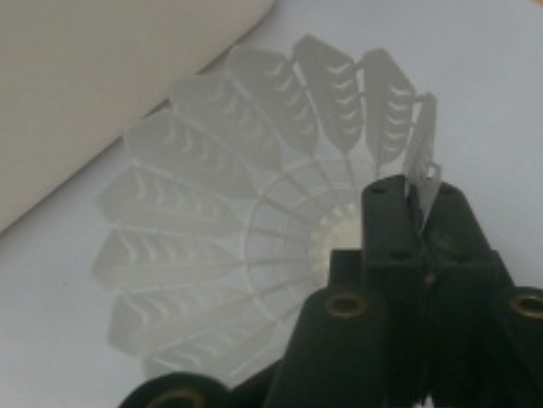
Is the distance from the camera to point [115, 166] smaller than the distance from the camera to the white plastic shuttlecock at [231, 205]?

No.

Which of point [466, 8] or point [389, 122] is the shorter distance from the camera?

Point [389, 122].

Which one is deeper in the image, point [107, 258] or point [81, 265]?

Point [81, 265].

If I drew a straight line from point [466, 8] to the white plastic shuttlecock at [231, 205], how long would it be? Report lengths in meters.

0.182 meters.

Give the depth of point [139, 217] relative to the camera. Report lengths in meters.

0.166 meters.

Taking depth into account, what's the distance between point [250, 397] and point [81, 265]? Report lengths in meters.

0.168 meters.

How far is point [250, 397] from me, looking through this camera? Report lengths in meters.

0.068 meters.

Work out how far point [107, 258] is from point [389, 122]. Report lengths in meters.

0.094 meters.

